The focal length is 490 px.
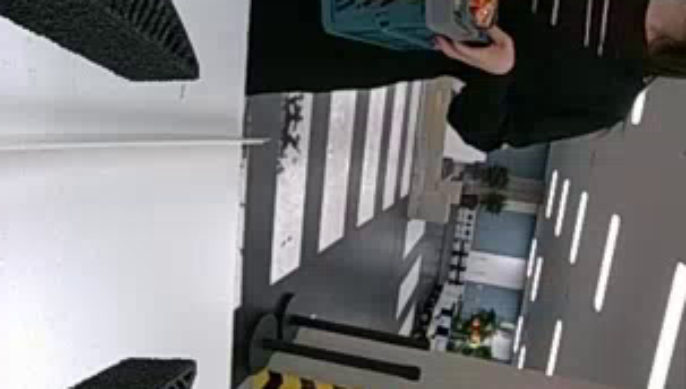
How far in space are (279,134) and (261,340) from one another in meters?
1.10

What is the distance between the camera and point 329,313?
12.686 feet

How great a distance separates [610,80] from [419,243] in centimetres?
745.5

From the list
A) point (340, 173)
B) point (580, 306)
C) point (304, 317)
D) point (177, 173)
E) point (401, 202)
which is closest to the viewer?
point (177, 173)

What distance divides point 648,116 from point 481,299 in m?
8.58

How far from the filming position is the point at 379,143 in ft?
15.34

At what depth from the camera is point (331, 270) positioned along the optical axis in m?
3.76

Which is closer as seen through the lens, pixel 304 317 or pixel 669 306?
pixel 304 317

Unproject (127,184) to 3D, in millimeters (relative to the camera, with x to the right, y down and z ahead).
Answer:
(-217, -10, 515)

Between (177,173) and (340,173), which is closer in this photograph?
(177,173)

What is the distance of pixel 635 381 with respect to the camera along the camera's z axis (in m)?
4.27

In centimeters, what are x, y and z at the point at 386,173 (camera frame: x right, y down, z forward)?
(45.6, -22.0, 513.4)

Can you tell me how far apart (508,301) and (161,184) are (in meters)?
13.39

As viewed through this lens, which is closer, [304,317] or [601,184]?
[304,317]

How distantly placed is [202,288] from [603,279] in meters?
6.35

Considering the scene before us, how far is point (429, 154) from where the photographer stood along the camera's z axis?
7.09m

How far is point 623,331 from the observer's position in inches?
191.14

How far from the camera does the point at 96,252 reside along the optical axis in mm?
488

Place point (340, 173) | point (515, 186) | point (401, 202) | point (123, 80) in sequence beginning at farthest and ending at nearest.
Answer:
point (515, 186) → point (401, 202) → point (340, 173) → point (123, 80)

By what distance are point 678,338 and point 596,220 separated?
12.149 feet

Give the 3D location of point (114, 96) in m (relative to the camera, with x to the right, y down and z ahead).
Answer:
(-0.216, -0.093, 0.487)

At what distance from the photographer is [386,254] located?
5.72m

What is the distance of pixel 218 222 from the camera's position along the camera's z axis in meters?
0.68
